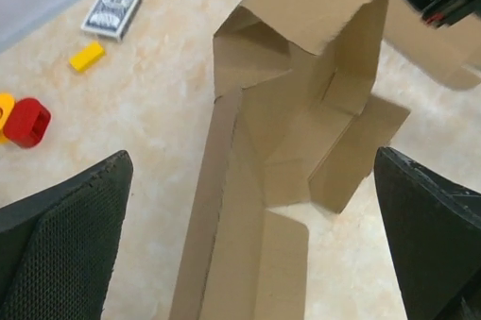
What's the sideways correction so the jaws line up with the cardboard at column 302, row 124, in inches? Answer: 2.5 inches right.
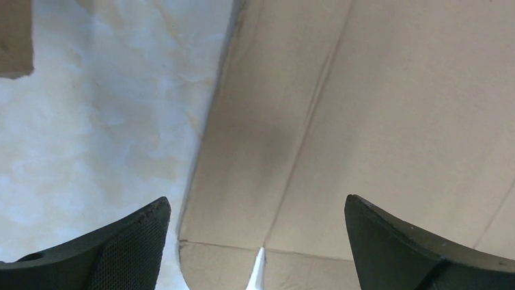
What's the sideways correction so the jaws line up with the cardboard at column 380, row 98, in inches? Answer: 3.1 inches right.
